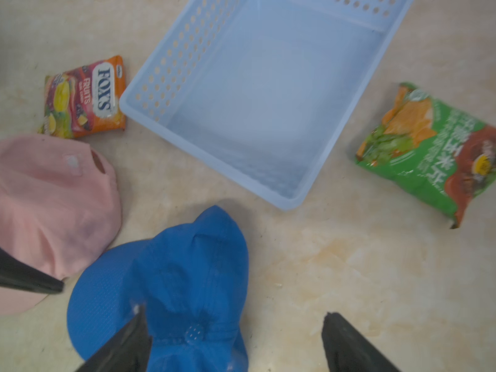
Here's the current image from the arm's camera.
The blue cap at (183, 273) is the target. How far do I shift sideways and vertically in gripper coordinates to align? 0.057 metres to the left; 0.071 metres down
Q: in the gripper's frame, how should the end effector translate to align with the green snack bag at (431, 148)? 0.208 metres to the right; 0.033 metres up
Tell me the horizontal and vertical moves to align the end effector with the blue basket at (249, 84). 0.015 metres to the right; 0.091 metres up
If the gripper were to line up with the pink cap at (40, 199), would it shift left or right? Left
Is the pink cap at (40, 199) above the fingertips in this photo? Yes
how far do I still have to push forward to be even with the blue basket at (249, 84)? 0.298 metres
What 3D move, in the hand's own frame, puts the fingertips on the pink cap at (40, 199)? 0.231 metres to the left; 0.021 metres down; 0.151 metres forward
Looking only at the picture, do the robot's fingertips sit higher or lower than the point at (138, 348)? Higher
